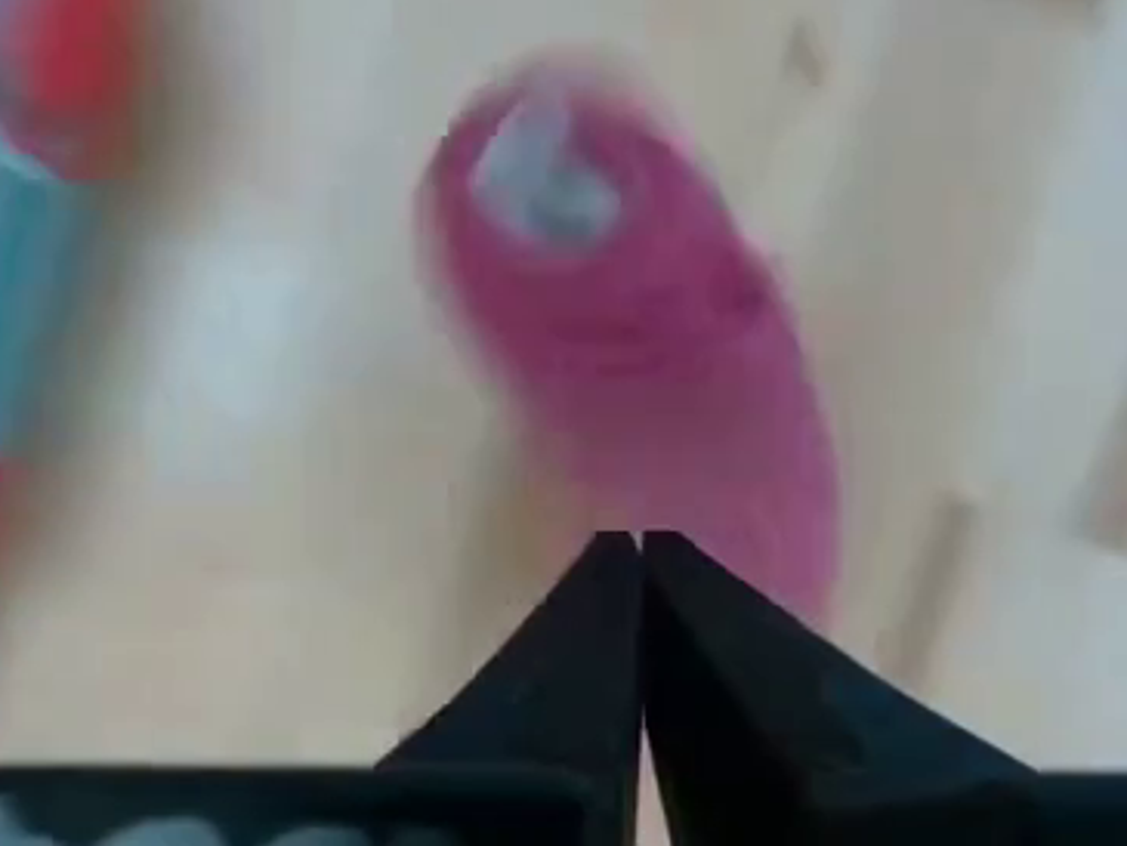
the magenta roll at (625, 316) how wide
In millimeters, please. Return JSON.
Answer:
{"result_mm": 59}
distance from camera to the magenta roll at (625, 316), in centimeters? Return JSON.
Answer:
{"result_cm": 20.9}
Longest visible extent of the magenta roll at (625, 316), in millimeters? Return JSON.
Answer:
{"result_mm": 133}
